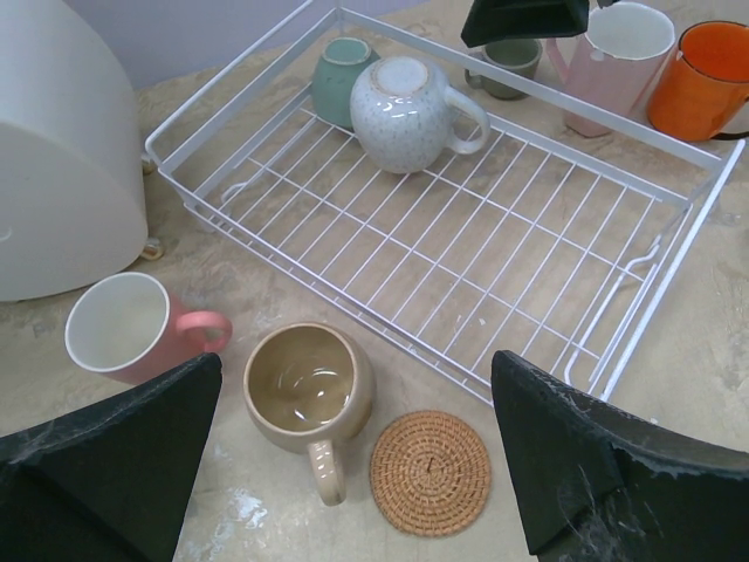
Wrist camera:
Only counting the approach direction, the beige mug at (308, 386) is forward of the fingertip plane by 118 millimetres.
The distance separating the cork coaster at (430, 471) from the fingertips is 265 millimetres.
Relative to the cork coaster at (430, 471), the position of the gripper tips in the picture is higher.
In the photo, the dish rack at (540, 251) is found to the right of the gripper.
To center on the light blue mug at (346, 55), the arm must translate left.
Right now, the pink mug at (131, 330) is 322 millimetres from the gripper tips.
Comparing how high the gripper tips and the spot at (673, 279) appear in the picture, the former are lower.
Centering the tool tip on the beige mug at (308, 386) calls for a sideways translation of 53 millimetres left.
